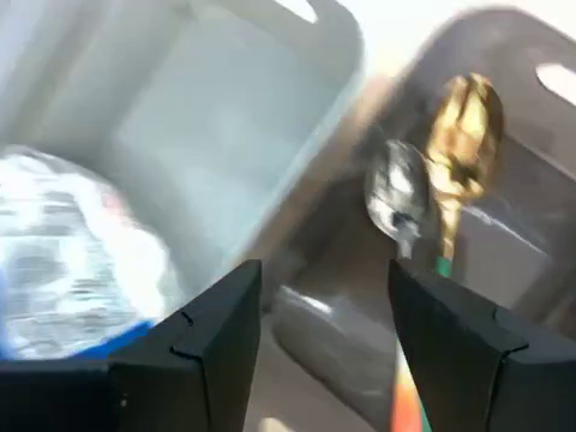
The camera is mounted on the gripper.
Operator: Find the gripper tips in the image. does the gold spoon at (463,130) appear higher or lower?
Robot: higher
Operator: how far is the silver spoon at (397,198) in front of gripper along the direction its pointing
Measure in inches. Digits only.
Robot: 3.8
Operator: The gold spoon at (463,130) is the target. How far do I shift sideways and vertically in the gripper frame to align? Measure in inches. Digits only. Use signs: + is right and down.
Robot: 2.8, -1.1
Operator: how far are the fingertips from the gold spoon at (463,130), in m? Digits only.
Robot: 0.124
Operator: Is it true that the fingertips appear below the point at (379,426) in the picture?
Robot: no
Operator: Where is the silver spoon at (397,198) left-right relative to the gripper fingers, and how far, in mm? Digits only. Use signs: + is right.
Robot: 42
